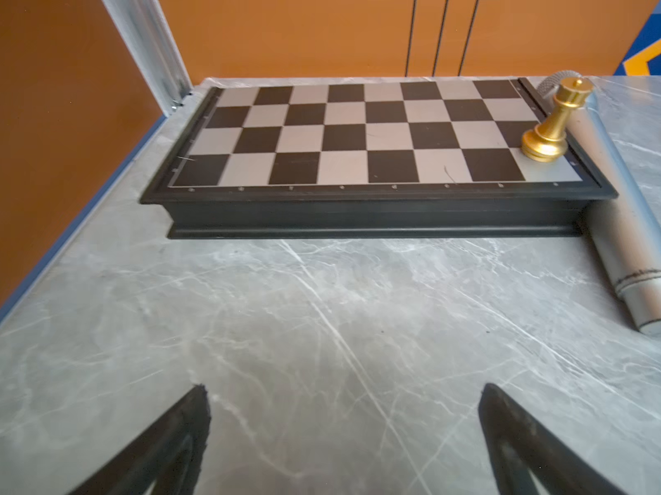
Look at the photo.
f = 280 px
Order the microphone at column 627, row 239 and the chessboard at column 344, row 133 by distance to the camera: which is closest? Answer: the microphone
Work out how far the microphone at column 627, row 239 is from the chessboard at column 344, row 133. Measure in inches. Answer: 7.9 inches
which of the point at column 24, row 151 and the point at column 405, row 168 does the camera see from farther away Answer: the point at column 24, row 151
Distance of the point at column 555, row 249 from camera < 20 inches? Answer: yes
